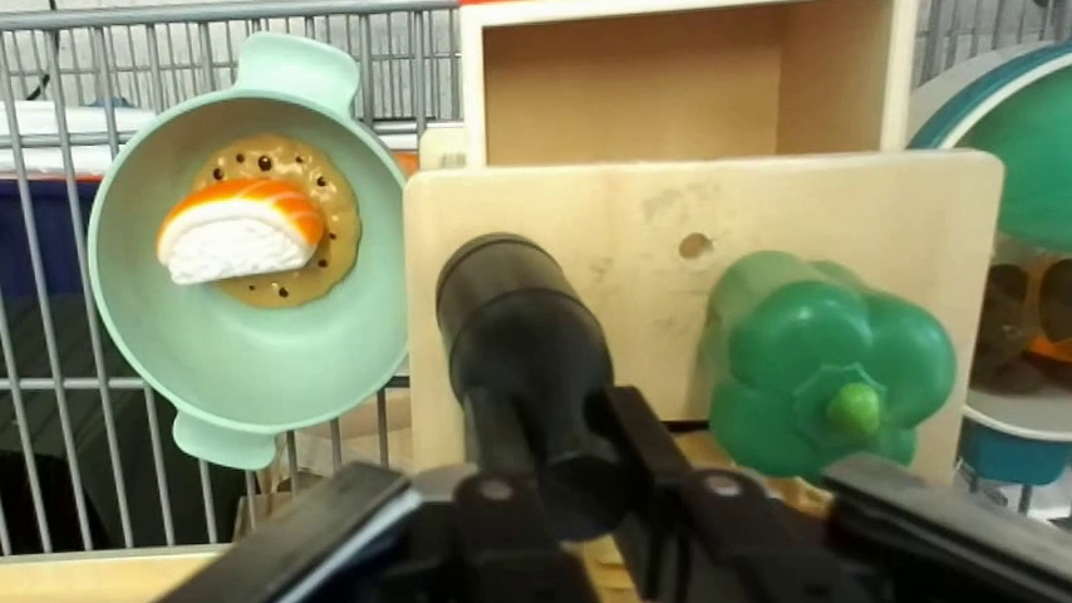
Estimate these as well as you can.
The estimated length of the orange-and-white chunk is 59 mm.
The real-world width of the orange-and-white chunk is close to 33 mm.
